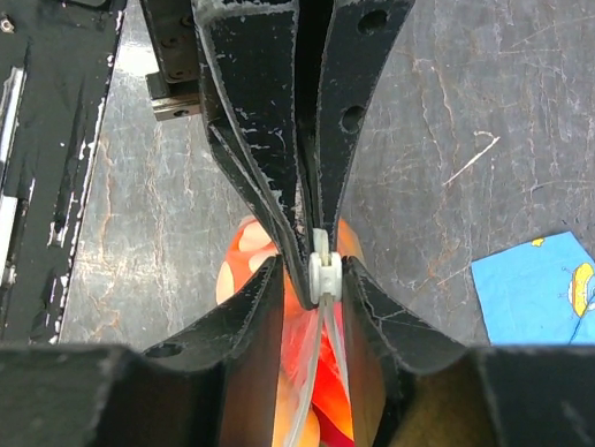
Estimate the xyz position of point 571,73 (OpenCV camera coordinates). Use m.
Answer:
(0.253, -0.139, 0.397)

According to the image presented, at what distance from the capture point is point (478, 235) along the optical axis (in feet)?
1.312

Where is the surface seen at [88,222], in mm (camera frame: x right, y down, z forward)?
(-166, -1, 363)

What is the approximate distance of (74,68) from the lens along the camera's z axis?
350 mm

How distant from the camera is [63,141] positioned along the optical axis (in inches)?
13.93

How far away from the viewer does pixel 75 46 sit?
0.349 meters

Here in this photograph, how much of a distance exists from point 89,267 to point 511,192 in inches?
14.51

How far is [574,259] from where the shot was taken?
1.334 ft

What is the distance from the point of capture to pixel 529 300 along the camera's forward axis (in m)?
0.408

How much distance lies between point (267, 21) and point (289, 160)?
4.7 cm

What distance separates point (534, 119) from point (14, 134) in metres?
0.436

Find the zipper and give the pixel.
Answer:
[321, 260]

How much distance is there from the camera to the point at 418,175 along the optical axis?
0.389 meters

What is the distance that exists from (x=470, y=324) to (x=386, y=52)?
349 millimetres

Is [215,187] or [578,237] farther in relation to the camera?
[578,237]

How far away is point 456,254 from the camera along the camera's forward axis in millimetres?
399

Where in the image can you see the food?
[295, 418]

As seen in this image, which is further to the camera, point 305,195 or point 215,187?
point 215,187

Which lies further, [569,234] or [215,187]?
[569,234]
